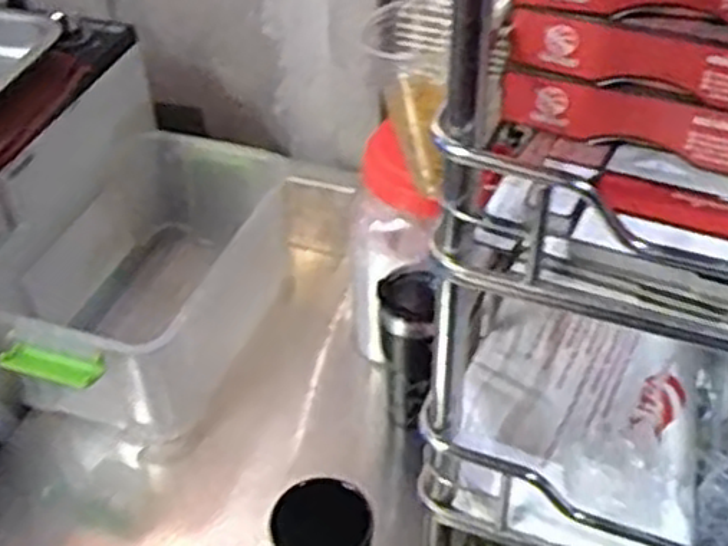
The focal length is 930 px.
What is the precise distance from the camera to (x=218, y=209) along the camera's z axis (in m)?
1.191

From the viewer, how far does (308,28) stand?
1036mm

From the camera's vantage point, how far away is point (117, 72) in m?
1.043

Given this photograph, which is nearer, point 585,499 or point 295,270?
point 585,499

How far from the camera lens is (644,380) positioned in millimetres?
817

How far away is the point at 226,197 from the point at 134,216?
0.138 metres

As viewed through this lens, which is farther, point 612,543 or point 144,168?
point 144,168

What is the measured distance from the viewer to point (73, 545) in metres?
0.862

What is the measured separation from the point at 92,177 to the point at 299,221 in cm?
26.2

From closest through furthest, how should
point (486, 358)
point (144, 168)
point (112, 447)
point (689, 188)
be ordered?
point (689, 188) → point (486, 358) → point (112, 447) → point (144, 168)

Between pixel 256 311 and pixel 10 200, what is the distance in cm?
29.1

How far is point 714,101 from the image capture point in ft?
1.866

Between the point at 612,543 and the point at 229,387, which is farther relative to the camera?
the point at 229,387

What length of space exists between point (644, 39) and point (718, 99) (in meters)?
0.060

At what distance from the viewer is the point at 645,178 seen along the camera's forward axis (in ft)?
1.958

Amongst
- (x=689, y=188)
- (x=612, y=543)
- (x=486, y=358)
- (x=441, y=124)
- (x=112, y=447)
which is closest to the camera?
(x=441, y=124)

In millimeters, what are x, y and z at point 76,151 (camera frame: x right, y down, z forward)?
(-302, -128, 989)

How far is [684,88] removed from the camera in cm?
57.4

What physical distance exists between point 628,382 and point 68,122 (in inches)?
24.18

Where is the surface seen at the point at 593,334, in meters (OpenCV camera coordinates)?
(0.215, 0.057, 0.861)

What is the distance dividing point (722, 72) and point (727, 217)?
0.290ft

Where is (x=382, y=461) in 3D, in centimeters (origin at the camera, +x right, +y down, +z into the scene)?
(2.0, 19.7, 97.0)

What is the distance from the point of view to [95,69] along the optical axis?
0.984 meters
